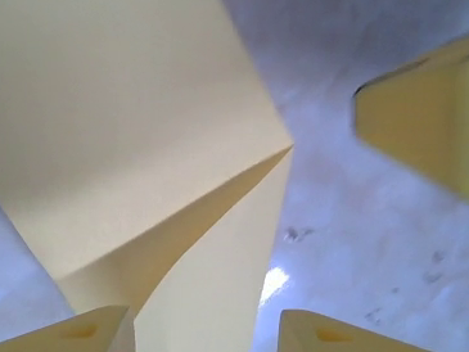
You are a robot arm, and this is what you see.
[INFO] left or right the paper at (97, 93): Left.
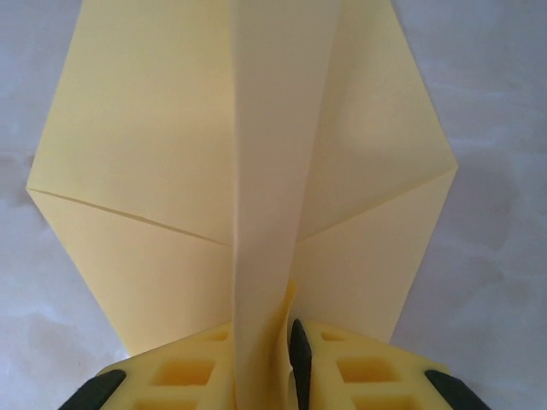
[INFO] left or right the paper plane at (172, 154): Left.
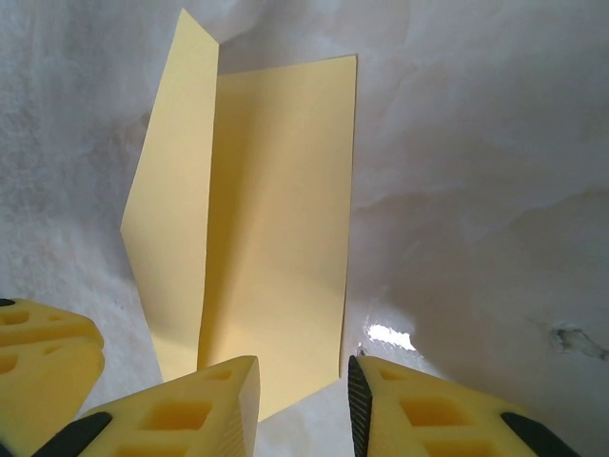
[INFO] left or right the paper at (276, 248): Left.
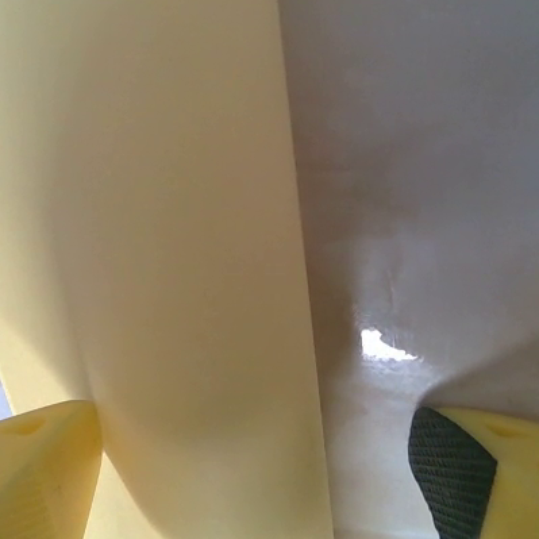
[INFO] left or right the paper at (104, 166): Left.
